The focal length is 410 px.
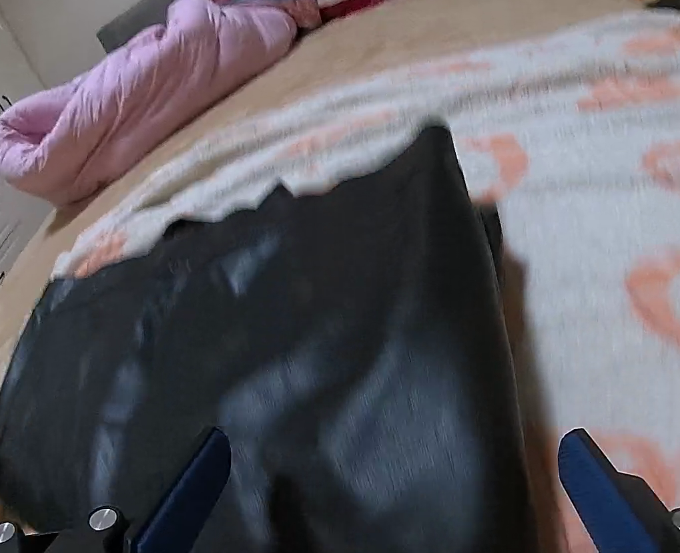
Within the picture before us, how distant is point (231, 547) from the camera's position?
11.6 centimetres

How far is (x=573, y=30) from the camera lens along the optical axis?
1.391ft

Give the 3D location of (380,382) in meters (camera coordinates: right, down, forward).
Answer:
(0.012, 0.034, 0.127)

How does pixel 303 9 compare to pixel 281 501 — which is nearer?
pixel 281 501

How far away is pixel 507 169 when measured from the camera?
9.97 inches

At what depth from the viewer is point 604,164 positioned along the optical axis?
0.22m

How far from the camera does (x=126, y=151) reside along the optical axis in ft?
2.94

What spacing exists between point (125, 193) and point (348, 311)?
2.440 feet

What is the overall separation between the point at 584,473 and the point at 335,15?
1594 mm

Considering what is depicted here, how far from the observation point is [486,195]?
0.24m

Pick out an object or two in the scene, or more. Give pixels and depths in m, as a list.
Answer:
- pink quilt (145,95): 0.837 m

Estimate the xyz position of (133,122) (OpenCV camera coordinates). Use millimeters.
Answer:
(-512, -382, 864)

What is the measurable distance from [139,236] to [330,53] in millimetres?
628

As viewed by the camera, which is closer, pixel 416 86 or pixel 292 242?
pixel 292 242

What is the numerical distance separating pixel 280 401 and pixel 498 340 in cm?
8.0

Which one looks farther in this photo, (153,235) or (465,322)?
(153,235)

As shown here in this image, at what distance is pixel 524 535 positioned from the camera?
0.09 meters

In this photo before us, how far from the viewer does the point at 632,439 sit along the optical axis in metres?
0.11
